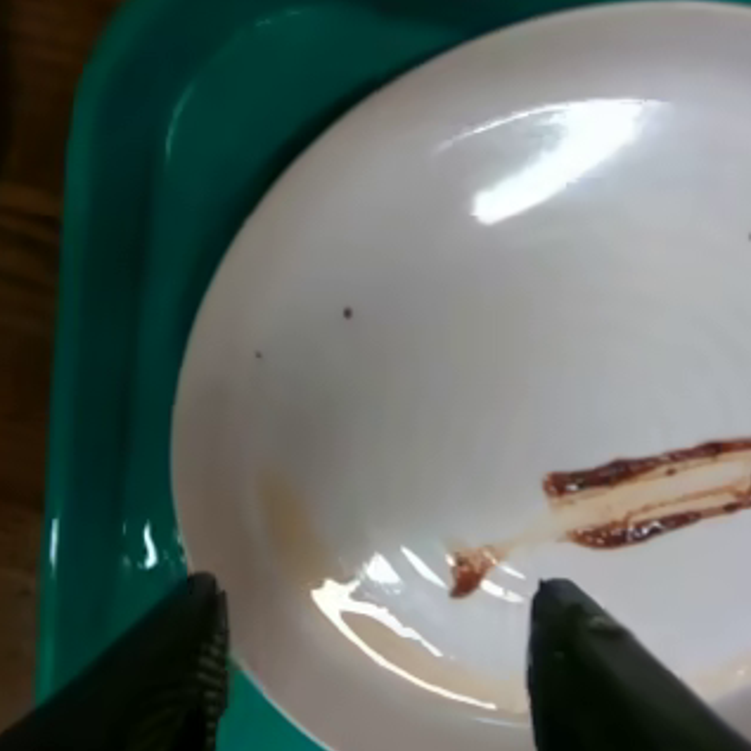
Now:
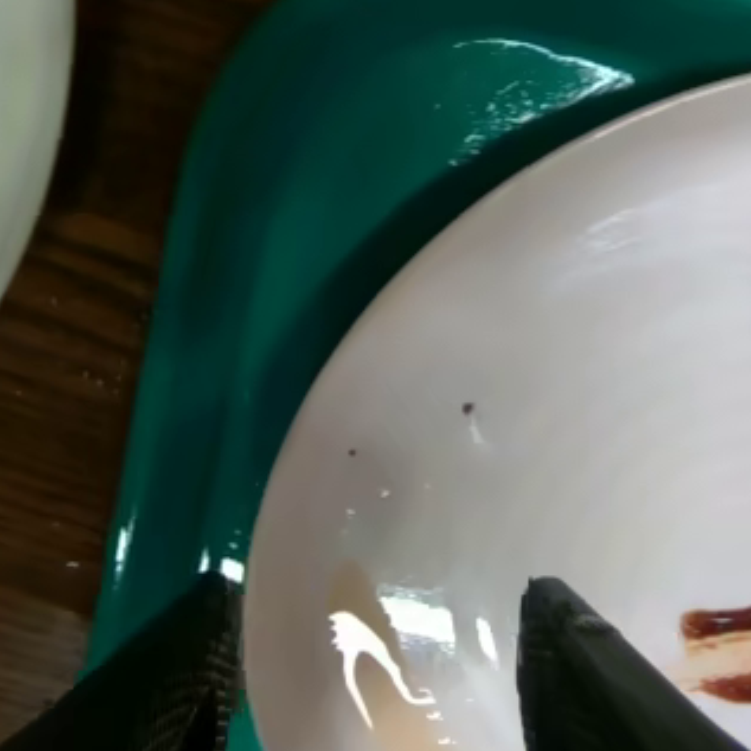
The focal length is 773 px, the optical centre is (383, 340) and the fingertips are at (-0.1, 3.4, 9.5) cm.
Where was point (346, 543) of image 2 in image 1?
[261, 441]
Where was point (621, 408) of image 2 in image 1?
[475, 304]
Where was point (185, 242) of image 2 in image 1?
[81, 197]
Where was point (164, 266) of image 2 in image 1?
[65, 217]
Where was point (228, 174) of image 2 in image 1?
[109, 138]
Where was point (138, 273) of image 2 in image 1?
[54, 226]
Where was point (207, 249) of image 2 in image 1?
[101, 200]
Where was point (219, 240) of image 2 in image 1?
[111, 192]
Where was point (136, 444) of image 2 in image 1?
[64, 361]
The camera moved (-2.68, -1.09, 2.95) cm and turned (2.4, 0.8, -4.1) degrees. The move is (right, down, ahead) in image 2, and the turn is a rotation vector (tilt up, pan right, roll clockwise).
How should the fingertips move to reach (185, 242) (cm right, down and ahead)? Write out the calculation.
In image 1: (81, 197)
Lens distortion: small
Corrected for the turn = (81, 197) rotated by (-2.4, -0.8, 4.1) degrees = (81, 208)
Disparity in x = 81 − 185 = -104 px
Pixels from centre = 81 − 383 = -302 px
Depth = (focal length × move right − pixels from centre × move ahead) ÷ disparity = (773 × (-2.68) − (-302) × 2.95) ÷ (-104) = (-2071.64 − (-890.9)) ÷ (-104) = -1180.74 ÷ (-104) = 11.4 cm
Right of the camera = (x − centre x) × depth ÷ focal length = (185 − 383) × 11.4 ÷ 773 = -2.9 cm
Down from the camera = (y − centre y) × depth ÷ focal length = (242 − 340) × 11.4 ÷ 773 = -1.4 cm
Offset = (right, down, depth) − fingertips = (-2.9, -1.4, 11.4) − (-0.1, 3.4, 9.5) = (-2.8, -4.8, 1.9) cm
If I closed now, would that point be between the fingertips? no
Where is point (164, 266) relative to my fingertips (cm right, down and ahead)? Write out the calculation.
In image 1: (65, 217)
Lens distortion: small
Corrected for the turn = (65, 217) rotated by (-2.4, -0.8, 4.1) degrees = (63, 227)
Disparity in x = 63 − 164 = -101 px
Pixels from centre = 63 − 383 = -320 px
Depth = (focal length × move right − pixels from centre × move ahead) ÷ disparity = (773 × (-2.68) − (-320) × 2.95) ÷ (-101) = (-2071.64 − (-944)) ÷ (-101) = -1127.64 ÷ (-101) = 11.2 cm
Right of the camera = (x − centre x) × depth ÷ focal length = (164 − 383) × 11.2 ÷ 773 = -3.2 cm
Down from the camera = (y − centre y) × depth ÷ focal length = (266 − 340) × 11.2 ÷ 773 = -1.1 cm
Offset = (right, down, depth) − fingertips = (-3.2, -1.1, 11.2) − (-0.1, 3.4, 9.5) = (-3.1, -4.5, 1.7) cm
If I closed now, would that point be between the fingertips? no
